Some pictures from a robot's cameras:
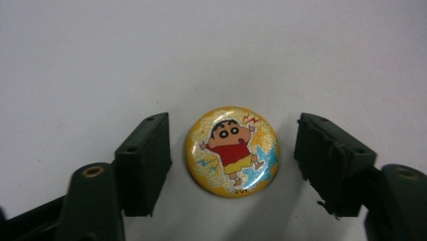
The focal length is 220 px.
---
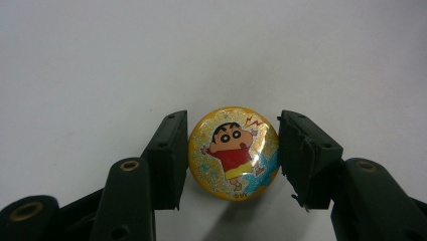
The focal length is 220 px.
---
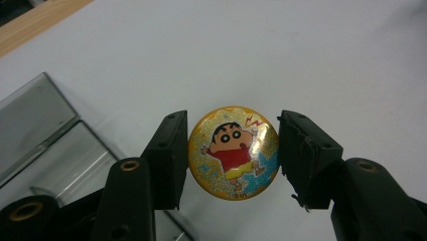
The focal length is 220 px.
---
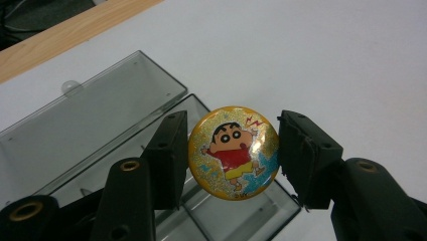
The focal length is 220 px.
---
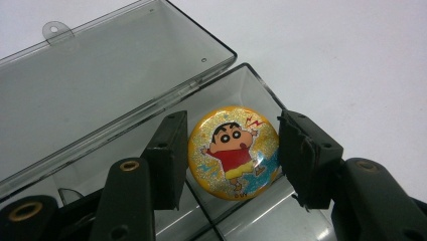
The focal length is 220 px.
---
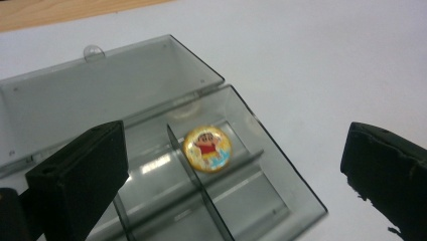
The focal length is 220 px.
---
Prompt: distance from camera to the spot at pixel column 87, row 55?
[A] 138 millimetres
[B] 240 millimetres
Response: B

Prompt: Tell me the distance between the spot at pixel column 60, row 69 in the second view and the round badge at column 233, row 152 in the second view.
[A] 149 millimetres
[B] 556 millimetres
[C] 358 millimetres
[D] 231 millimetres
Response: A

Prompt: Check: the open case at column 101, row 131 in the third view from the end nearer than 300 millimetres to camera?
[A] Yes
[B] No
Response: A

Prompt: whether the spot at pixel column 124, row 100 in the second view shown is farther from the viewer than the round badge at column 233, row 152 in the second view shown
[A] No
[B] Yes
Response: B

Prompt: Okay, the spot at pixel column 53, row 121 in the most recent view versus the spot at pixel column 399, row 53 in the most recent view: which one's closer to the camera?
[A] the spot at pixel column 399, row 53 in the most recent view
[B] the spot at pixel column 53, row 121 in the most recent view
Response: B

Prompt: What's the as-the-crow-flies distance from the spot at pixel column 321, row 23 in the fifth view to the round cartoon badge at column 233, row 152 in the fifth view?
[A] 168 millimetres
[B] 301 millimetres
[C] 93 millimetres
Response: A

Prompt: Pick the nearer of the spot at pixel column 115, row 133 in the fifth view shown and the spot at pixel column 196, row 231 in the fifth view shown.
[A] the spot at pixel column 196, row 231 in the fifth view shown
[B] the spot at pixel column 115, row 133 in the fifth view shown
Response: A

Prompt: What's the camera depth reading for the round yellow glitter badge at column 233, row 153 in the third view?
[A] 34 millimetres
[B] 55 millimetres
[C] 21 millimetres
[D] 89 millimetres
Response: D

